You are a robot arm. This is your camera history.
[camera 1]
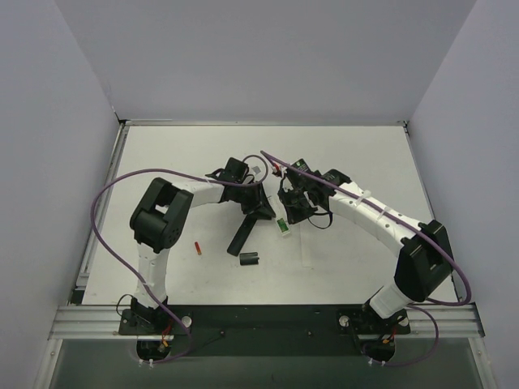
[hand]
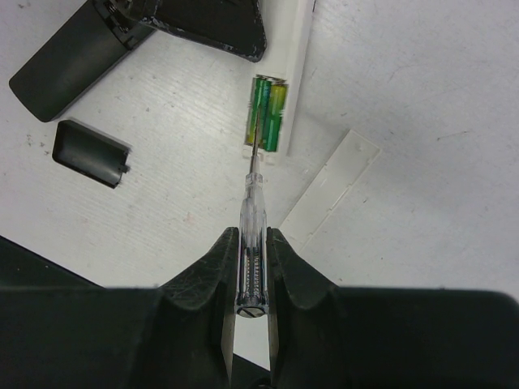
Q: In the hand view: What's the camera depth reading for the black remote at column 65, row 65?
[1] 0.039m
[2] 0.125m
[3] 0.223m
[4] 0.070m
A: [3] 0.223m
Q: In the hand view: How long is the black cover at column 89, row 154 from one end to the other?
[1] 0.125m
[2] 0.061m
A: [2] 0.061m
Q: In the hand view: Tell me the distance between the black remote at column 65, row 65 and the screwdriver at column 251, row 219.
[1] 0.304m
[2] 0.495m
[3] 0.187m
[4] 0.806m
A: [3] 0.187m
